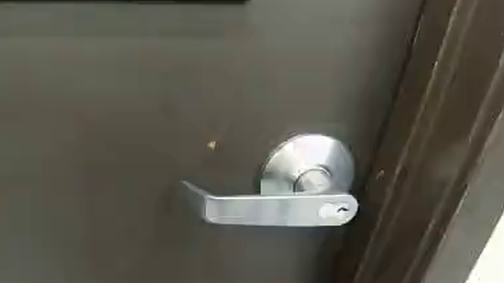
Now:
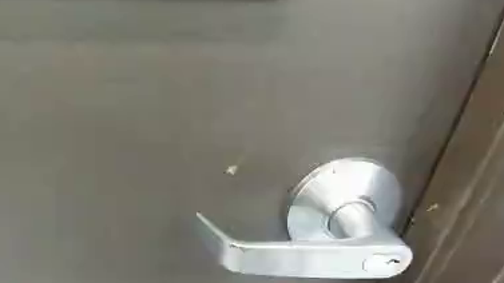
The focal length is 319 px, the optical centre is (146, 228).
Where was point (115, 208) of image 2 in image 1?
[111, 179]
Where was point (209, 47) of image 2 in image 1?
[189, 39]
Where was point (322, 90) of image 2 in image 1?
[281, 75]
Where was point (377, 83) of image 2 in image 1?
[325, 70]
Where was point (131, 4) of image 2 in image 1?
[127, 5]
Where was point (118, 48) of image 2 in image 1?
[116, 40]
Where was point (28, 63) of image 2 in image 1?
[42, 51]
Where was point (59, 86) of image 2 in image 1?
[67, 70]
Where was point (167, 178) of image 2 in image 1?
[156, 151]
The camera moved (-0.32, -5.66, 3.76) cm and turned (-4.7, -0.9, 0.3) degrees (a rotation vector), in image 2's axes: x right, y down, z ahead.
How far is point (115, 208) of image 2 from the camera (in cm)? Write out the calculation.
In image 1: (111, 179)
Lens distortion: small
Without the rotation = (111, 179) rotated by (4.7, 0.9, -0.3) degrees = (115, 152)
Shift in y = 152 - 208 = -56 px
Pixels from centre = 152 - 228 = -76 px
Depth = (focal length * move down - pixels from centre * move ahead) / shift = (319 * (-5.66) - (-76) * 3.76) / (-56) = (-1805.54 - (-285.76)) / (-56) = -1519.78 / (-56) = 27.1 cm
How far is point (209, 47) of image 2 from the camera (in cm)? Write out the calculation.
In image 1: (189, 39)
Lens distortion: small
Without the rotation = (189, 39) rotated by (4.7, 0.9, -0.3) degrees = (196, 1)
Shift in y = 1 - 47 = -46 px
Pixels from centre = 1 - 228 = -227 px
Depth = (focal length * move down - pixels from centre * move ahead) / shift = (319 * (-5.66) - (-227) * 3.76) / (-46) = (-1805.54 - (-853.52)) / (-46) = -952.02 / (-46) = 20.7 cm
